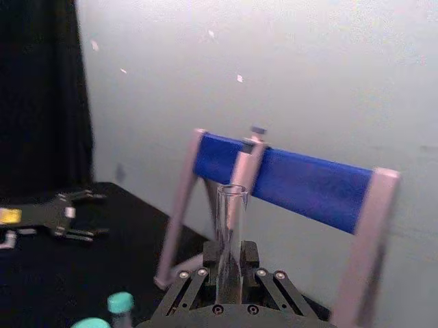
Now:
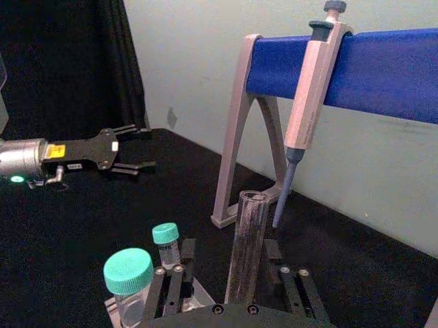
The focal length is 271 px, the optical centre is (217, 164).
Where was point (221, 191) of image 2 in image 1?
[166, 256]
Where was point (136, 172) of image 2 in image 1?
[91, 239]
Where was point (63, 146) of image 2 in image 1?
[17, 211]
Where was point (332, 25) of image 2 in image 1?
[257, 144]
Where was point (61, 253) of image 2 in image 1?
out of view
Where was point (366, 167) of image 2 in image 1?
[286, 237]
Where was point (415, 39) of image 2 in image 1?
[308, 164]
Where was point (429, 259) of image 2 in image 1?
[331, 314]
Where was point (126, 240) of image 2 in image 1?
[69, 305]
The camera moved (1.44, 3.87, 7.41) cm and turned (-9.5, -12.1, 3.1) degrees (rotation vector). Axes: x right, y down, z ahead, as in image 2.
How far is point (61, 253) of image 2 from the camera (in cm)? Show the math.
Match in image 1: out of view, so can't triangulate
Estimated depth ~ 37.9 cm
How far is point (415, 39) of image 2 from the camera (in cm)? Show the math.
Match in image 1: (308, 164)
Lens distortion: small
Corrected for the turn = (308, 164) rotated by (9.5, 12.1, -3.1) degrees = (378, 109)
Parallax in y = 109 - 39 = 70 px
Pixels from centre = 109 - 164 = -55 px
Depth = (focal length * move down - pixels from centre * move ahead) / parallax = (271 * 3.87 - (-55) * 7.41) / 70 = (1048.77 - (-407.55)) / 70 = 1456.32 / 70 = 20.8 cm
